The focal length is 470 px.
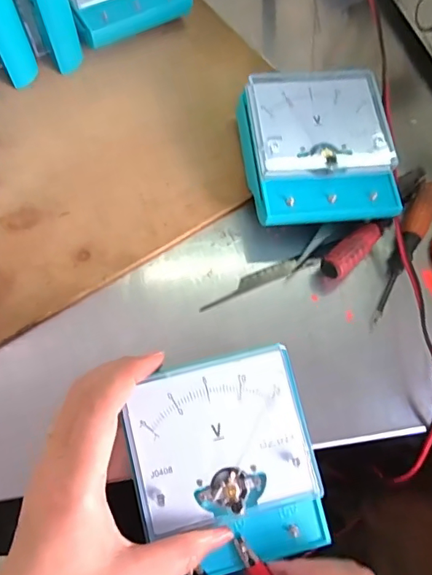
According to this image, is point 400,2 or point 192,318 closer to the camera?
point 192,318

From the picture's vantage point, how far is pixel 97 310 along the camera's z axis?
1.032 feet

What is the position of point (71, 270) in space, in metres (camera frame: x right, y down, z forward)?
(-0.102, -0.012, 0.323)

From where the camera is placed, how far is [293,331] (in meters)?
0.335

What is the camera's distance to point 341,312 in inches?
13.64

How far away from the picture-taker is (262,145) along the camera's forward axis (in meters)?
0.339

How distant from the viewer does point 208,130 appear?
14.83 inches

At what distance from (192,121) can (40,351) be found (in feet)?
0.707

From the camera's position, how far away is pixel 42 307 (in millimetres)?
310

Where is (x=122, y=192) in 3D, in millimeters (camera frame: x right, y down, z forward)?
(-72, -73, 351)

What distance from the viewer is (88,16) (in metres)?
0.382

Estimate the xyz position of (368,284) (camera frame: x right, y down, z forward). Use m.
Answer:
(0.111, -0.003, 0.360)

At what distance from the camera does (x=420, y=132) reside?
48.4 cm

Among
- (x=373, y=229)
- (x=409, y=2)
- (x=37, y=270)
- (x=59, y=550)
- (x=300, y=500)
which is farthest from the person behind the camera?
(x=409, y=2)

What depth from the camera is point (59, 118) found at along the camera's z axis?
1.218ft

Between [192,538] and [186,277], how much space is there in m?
0.165

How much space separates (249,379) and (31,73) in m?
0.311

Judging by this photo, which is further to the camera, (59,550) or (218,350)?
(218,350)

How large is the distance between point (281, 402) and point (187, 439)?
0.056 meters

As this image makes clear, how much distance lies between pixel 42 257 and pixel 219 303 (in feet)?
0.427

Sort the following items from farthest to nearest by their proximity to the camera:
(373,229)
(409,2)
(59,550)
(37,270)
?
(409,2)
(373,229)
(37,270)
(59,550)

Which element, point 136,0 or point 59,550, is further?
point 136,0

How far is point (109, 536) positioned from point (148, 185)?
0.239 meters
